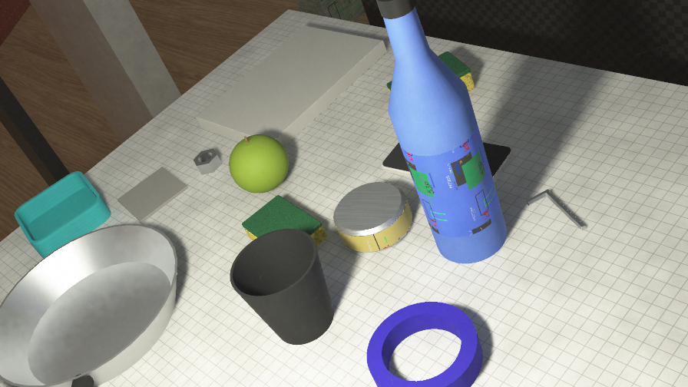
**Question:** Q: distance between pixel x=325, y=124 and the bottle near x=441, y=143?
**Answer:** 39.7cm

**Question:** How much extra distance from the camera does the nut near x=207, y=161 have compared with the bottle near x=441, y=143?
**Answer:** 37.2cm

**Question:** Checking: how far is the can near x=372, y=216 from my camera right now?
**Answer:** 89.2cm

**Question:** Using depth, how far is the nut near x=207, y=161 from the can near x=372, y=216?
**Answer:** 31.8cm

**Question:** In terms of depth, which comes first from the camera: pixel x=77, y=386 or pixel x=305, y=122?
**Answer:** pixel x=77, y=386

